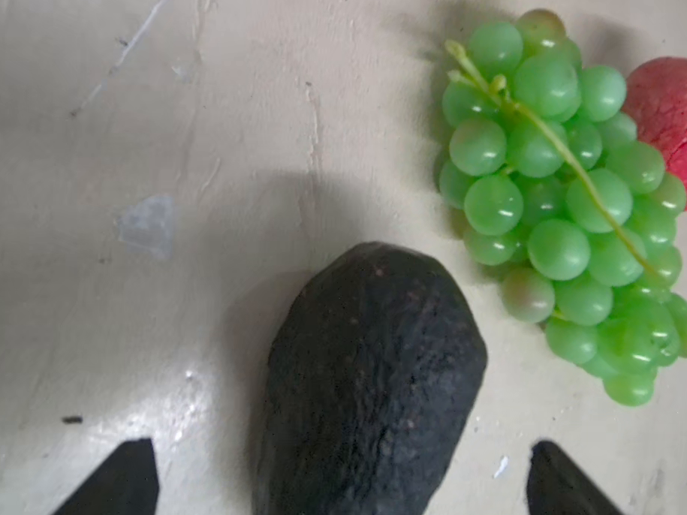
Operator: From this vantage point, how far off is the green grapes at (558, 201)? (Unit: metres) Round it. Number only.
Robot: 0.16
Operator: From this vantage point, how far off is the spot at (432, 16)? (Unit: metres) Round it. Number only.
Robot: 0.18
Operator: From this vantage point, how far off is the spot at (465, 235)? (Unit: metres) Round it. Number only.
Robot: 0.18
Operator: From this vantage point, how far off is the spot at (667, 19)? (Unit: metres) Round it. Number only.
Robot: 0.25
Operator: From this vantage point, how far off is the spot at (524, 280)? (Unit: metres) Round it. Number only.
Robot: 0.18
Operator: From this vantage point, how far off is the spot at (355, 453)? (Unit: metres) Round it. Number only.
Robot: 0.13
